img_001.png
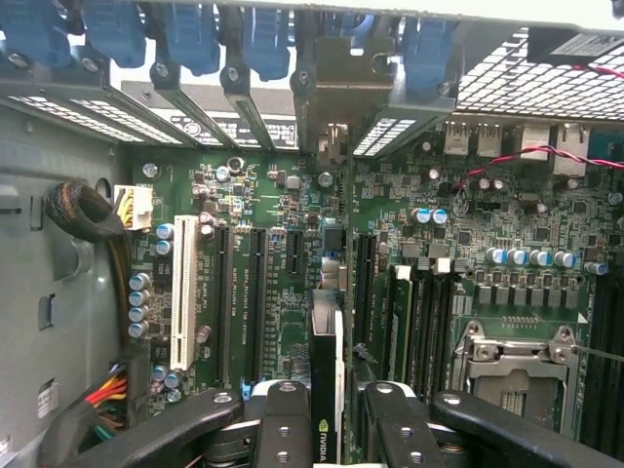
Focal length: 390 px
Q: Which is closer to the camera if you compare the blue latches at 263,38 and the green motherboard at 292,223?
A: blue latches
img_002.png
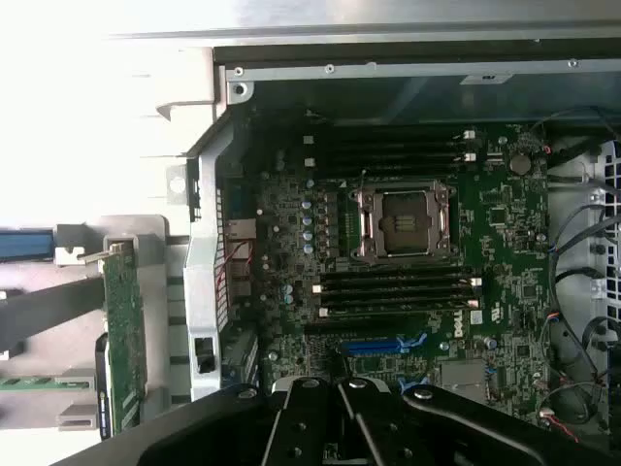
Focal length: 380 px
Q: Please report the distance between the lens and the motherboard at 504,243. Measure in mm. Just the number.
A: 366
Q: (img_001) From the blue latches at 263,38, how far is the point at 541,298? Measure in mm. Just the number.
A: 212
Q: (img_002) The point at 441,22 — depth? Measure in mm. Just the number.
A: 367
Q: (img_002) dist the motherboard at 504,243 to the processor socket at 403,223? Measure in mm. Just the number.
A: 102
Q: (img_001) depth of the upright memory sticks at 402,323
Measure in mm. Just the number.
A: 213
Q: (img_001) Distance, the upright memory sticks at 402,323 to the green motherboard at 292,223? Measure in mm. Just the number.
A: 83
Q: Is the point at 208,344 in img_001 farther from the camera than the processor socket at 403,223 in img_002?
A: No.
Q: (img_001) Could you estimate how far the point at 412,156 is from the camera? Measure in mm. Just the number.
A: 219
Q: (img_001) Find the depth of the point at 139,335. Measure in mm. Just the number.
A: 217
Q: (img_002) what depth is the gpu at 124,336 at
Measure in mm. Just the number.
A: 316
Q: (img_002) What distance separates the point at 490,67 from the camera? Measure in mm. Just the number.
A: 212
